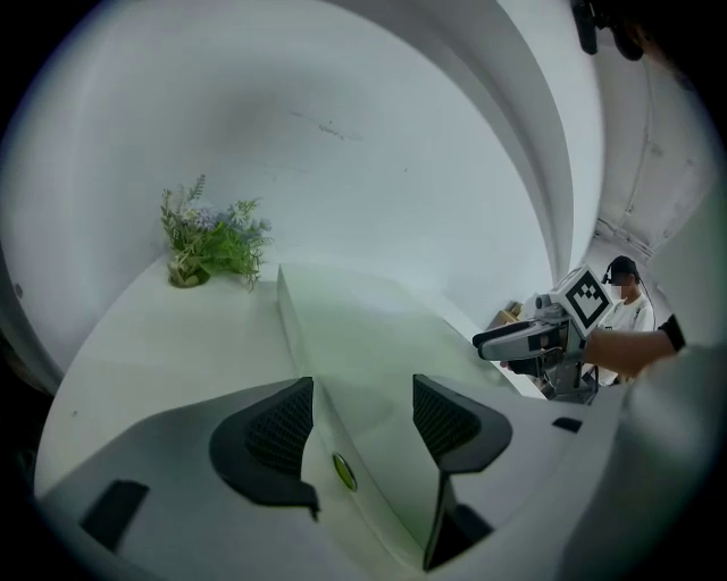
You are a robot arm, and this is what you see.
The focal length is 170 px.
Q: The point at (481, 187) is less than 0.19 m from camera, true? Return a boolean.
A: False
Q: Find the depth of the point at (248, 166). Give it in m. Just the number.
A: 0.220
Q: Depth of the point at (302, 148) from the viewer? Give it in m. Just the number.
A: 0.238
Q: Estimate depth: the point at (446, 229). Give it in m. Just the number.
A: 0.465
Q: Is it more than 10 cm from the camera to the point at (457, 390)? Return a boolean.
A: False
